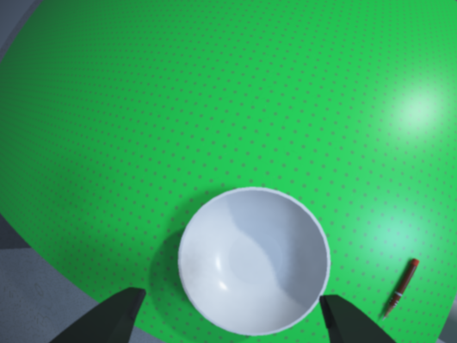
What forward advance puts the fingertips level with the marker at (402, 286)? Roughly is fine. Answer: 9 centimetres
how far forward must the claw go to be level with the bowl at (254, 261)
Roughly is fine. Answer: 13 centimetres
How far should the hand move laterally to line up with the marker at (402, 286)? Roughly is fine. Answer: 21 centimetres to the right
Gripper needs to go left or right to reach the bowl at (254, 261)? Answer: Right
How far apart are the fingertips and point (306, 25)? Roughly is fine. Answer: 40 centimetres
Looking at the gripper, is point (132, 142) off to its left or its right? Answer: Left
